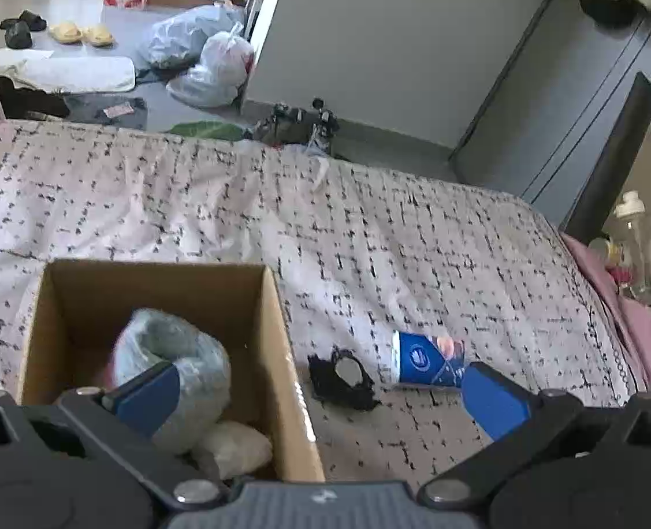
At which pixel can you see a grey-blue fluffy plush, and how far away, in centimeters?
(175, 343), 25.4 centimeters

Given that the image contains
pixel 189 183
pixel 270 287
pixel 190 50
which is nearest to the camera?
pixel 270 287

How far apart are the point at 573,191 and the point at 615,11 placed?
616mm

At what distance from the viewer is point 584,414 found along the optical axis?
0.081 m

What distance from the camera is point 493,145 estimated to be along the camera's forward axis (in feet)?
5.220

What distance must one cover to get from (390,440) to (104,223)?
344mm

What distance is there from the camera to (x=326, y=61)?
1411 millimetres

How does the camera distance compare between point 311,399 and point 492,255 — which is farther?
point 492,255

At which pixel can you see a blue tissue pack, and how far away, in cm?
[425, 361], 38.5 cm

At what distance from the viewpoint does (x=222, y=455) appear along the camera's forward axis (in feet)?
0.812

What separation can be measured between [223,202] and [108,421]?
0.415 m

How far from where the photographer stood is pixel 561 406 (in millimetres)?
83

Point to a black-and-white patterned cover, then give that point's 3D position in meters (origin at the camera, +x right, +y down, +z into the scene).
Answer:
[386, 237], at (0.076, -0.034, 0.531)

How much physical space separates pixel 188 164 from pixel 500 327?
42.7cm

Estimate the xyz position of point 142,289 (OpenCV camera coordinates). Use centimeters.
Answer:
(-12.4, 1.7, 27.3)

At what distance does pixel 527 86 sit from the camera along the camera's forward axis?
141.1 cm

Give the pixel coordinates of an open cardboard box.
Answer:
(283, 341)

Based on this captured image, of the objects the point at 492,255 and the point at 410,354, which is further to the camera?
the point at 492,255

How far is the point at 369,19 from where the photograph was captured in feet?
4.297

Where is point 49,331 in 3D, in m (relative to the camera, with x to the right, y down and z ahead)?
(-0.179, 0.044, 0.236)

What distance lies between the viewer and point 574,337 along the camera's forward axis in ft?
1.694
